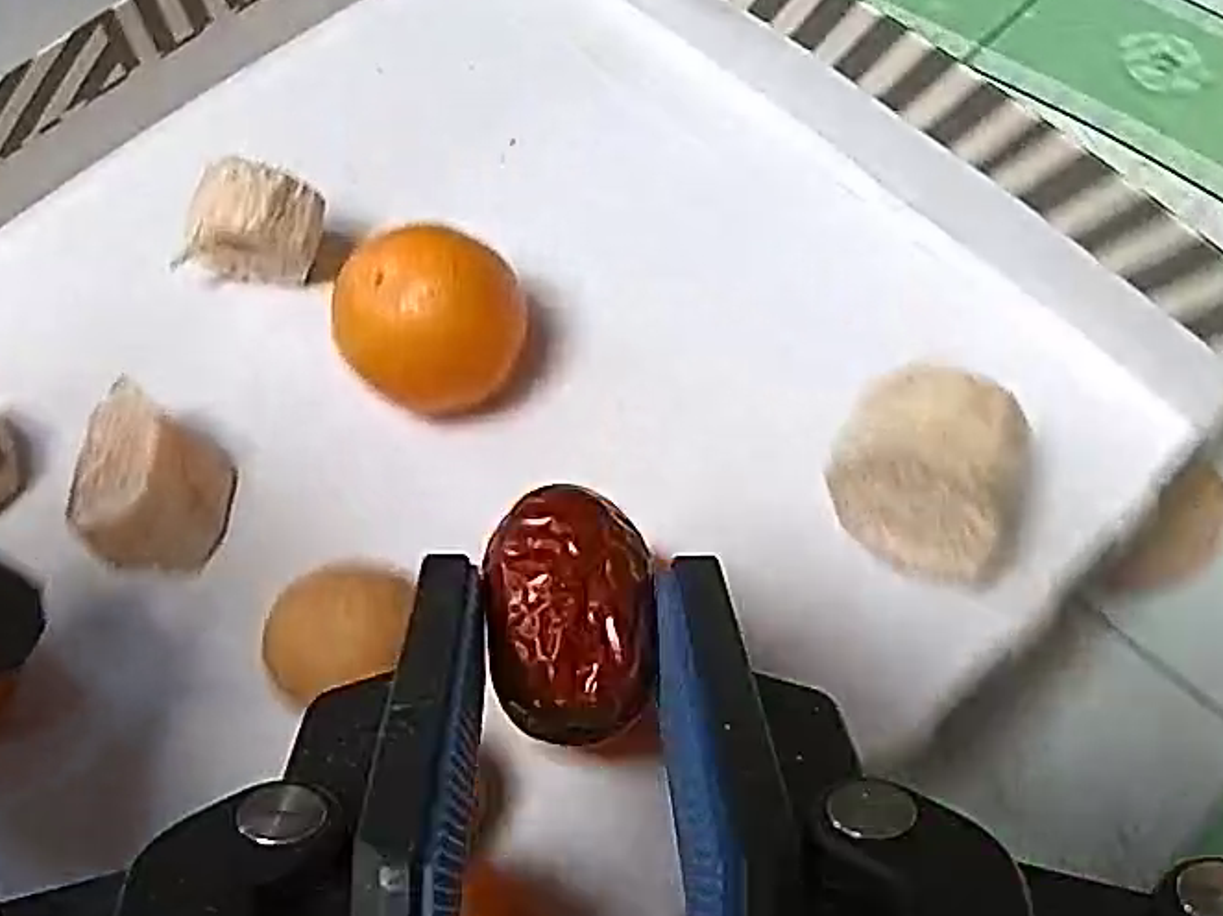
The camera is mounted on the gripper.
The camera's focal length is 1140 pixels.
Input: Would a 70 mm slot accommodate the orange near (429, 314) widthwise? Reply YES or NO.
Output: YES
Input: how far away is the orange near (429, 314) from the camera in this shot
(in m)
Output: 0.188 m
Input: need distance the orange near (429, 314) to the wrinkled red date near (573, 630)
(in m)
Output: 0.082 m
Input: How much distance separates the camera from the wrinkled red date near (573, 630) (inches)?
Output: 4.6 in
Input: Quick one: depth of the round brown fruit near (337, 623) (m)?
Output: 0.161 m
